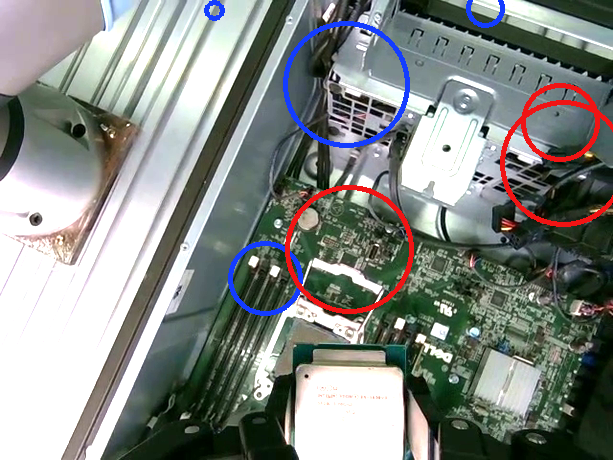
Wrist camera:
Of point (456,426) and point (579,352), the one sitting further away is point (579,352).
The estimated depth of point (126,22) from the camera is 40.7 cm.
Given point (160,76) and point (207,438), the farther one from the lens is point (160,76).
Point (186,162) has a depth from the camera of 38.1 cm.
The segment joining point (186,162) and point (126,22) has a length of 17.6 cm.
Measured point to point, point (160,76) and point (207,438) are 38.7 cm apart.
